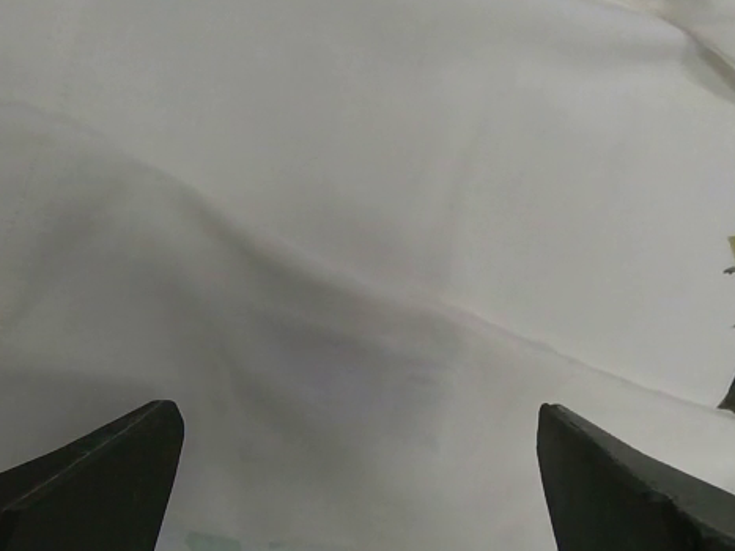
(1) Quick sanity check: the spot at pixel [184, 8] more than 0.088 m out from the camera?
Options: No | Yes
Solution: Yes
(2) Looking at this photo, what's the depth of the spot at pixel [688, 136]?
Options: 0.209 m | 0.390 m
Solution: 0.209 m
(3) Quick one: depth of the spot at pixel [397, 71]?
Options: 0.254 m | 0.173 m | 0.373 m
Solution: 0.173 m
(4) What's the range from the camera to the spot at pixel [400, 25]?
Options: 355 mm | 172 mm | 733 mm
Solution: 172 mm
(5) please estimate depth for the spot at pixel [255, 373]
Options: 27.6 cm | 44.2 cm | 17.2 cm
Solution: 17.2 cm
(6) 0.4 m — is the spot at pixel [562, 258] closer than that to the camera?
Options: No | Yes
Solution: Yes
